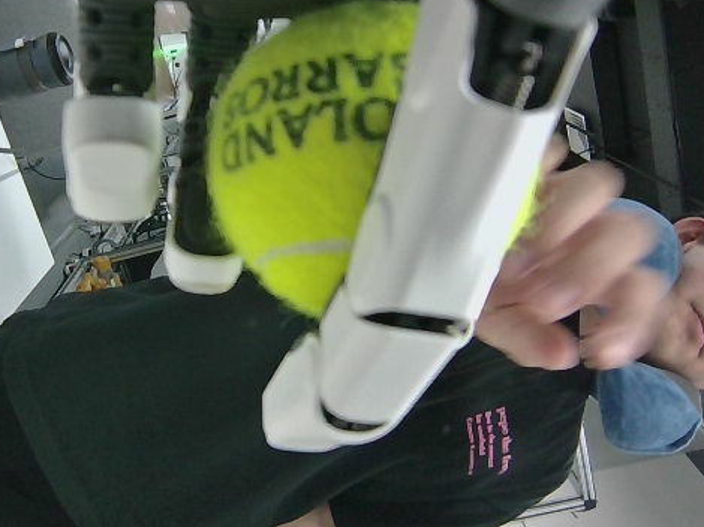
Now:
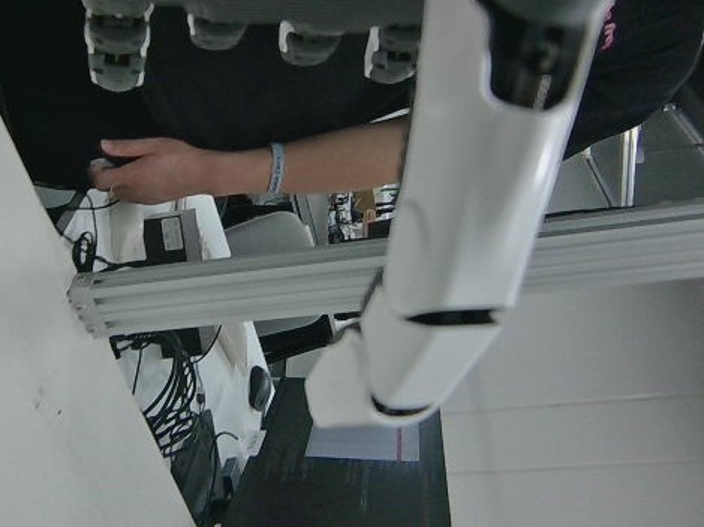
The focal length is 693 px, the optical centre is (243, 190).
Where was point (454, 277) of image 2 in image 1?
moved
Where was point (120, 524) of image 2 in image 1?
out of view
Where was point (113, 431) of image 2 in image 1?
out of view
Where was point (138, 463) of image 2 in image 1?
out of view
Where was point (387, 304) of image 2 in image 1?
on the gripper
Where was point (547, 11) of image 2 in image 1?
on the gripper
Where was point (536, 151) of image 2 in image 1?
on the gripper
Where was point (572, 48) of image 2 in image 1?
on the gripper
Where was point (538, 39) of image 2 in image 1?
on the gripper
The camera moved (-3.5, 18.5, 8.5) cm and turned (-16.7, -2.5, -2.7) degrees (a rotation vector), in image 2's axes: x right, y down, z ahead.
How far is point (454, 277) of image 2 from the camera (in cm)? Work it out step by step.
Same point in image 1: it moved, so can't triangulate
Estimated depth ~ 9.2 cm
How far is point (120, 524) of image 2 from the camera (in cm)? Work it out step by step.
Same point in image 1: out of view, so can't triangulate
Estimated depth ~ 77.1 cm
